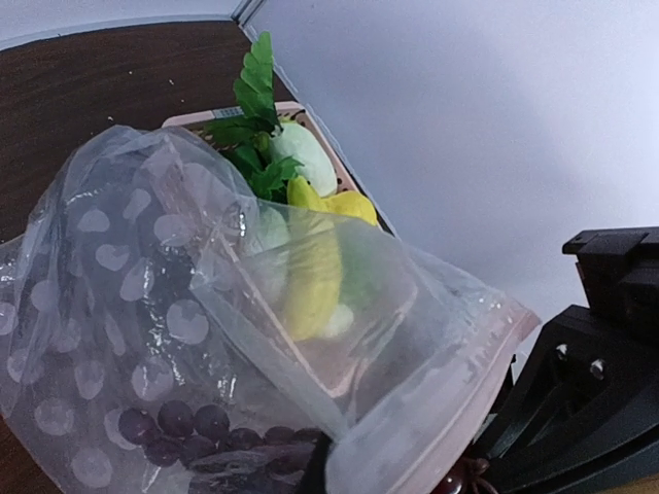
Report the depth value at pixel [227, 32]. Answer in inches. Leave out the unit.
19.7

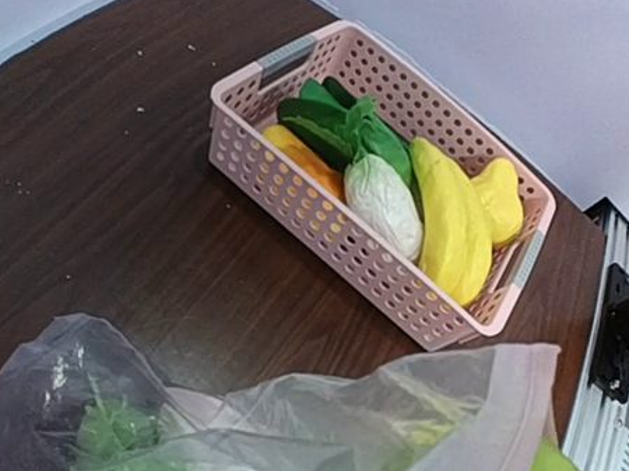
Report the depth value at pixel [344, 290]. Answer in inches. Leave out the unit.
15.9

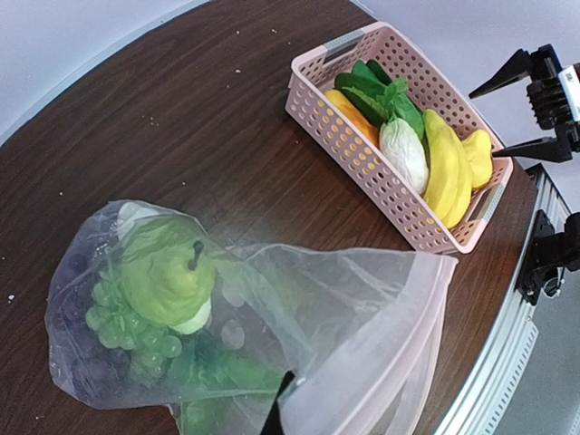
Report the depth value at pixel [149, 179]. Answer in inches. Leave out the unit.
12.4

